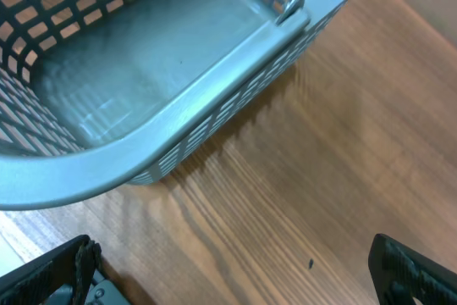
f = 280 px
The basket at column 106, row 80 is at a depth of 38 centimetres.
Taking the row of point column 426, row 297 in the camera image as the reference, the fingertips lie above it.
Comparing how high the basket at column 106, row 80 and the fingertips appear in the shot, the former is higher.
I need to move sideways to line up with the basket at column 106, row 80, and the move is 18 centimetres left.
